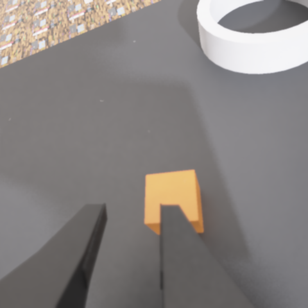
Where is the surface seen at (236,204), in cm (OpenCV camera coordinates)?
(4.3, 2.7, 12.6)

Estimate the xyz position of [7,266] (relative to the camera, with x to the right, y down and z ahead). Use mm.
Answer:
(-87, 67, 144)

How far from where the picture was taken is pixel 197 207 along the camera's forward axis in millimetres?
106

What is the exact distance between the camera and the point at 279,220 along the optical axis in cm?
11.7

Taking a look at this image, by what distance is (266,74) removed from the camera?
0.16 m

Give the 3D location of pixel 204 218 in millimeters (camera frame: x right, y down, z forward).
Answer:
(27, 34, 127)

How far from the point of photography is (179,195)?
111 mm

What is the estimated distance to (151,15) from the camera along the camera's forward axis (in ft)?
0.77

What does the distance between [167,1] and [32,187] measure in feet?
0.70

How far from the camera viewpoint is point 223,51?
16.4 centimetres

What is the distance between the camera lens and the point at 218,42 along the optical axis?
161 mm

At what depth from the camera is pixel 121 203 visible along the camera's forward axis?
0.14 meters

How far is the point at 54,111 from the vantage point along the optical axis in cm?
20.3

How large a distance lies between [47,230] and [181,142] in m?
0.10
